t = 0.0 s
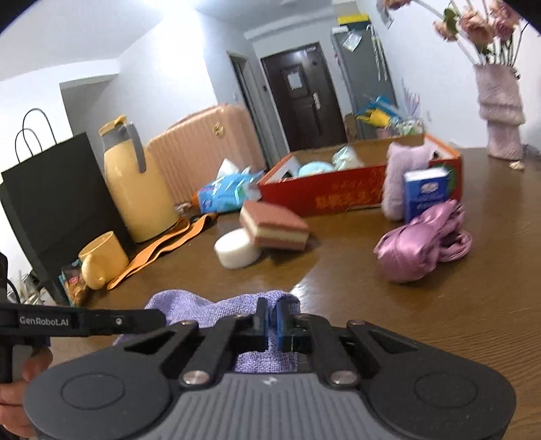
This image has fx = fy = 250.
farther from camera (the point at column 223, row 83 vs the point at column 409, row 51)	point at column 223, row 83
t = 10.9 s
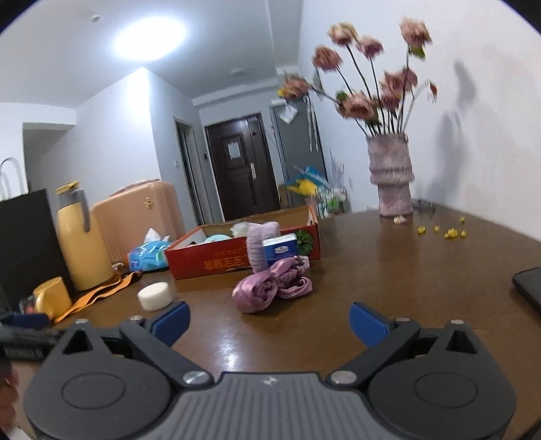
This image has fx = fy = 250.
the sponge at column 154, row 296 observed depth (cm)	40
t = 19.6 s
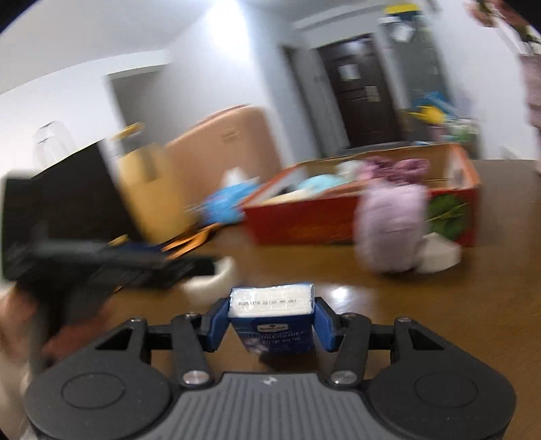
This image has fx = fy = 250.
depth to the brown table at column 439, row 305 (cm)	18
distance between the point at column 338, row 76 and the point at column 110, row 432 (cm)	501
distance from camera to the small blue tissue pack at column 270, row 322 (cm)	13
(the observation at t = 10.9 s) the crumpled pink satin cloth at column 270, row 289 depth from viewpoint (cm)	35
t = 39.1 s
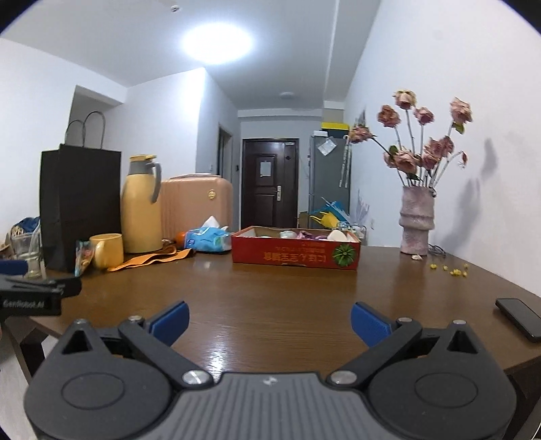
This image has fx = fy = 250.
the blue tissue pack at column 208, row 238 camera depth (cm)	75
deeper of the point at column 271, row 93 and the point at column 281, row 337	point at column 271, row 93
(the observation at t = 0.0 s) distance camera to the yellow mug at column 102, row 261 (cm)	41
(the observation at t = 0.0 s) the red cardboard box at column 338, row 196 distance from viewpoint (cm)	37
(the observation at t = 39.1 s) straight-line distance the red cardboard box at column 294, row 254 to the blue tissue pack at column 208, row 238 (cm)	28
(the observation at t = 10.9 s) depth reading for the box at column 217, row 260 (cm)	51
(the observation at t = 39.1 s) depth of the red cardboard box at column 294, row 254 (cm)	62
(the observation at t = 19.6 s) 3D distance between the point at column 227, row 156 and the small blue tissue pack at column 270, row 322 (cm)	54
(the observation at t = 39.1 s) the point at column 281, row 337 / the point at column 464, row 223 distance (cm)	85
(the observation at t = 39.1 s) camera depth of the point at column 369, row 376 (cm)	6
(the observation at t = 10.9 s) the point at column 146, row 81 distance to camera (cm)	244
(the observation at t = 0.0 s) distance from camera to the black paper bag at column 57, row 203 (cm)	39
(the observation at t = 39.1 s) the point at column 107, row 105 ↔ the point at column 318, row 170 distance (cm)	354
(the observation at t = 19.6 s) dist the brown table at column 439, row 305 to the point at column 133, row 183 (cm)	64
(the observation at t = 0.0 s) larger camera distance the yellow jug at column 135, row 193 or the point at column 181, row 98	point at column 181, row 98
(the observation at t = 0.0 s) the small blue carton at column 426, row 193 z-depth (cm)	24
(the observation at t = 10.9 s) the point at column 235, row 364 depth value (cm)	25
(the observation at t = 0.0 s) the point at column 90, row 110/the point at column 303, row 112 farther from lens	point at column 303, row 112
